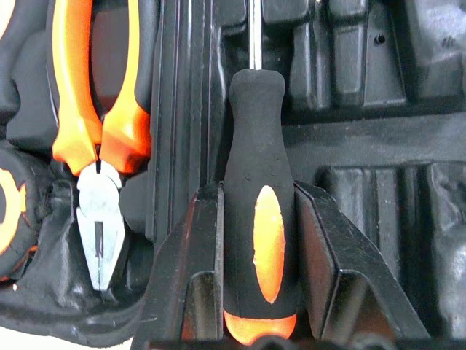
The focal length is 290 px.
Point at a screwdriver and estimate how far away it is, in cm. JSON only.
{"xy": [261, 219], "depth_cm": 7.4}
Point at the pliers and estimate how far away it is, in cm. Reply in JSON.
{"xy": [99, 131], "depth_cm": 11.1}
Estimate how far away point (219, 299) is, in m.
0.059
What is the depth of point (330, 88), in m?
0.095
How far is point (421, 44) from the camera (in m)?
0.086
